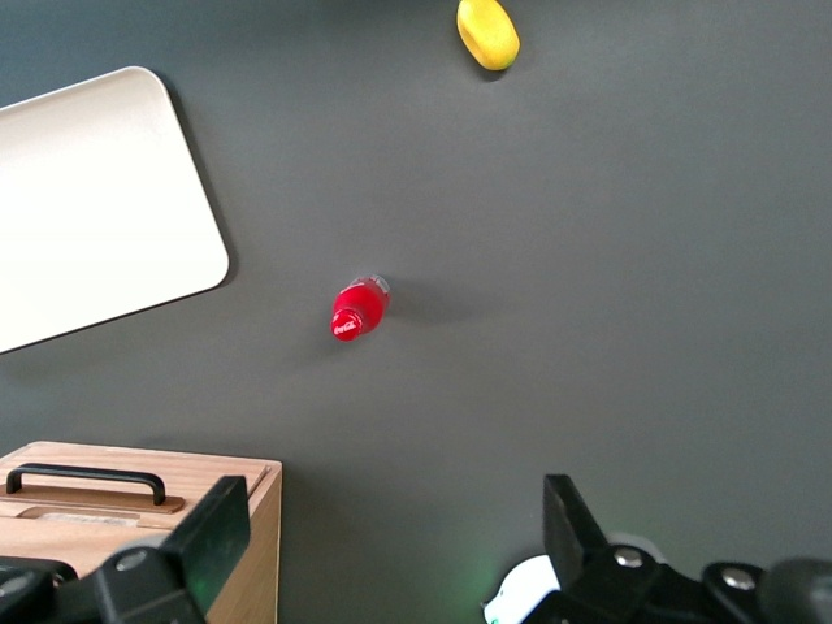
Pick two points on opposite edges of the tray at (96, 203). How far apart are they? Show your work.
True span ≈ 26.7 cm
Edges: (49, 94), (118, 316)
Span in pixels = √((118 - 49)² + (316 - 94)²) = 232 px
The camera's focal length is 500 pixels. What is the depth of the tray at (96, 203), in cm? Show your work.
Distance from the camera = focal length × true span / span in pixels = 500 × 26.7 / 232 = 57.5 cm
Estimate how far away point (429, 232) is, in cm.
61.2
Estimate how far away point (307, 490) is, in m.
0.67
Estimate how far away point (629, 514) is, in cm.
68.8
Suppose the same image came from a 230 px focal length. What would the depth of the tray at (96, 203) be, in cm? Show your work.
Distance from the camera = focal length × true span / span in pixels = 230 × 26.7 / 232 = 26.5 cm
